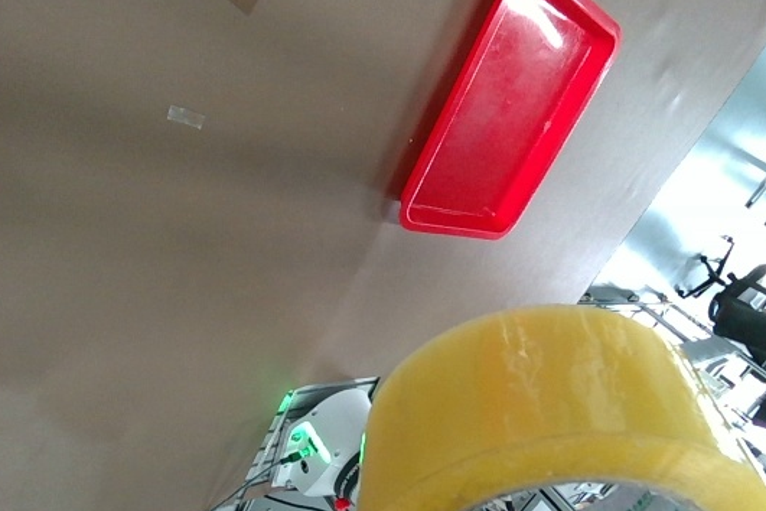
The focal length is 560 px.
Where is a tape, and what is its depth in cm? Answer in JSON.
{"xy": [522, 400], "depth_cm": 12.1}
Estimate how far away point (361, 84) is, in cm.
58.1
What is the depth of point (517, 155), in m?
0.830
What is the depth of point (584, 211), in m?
1.110
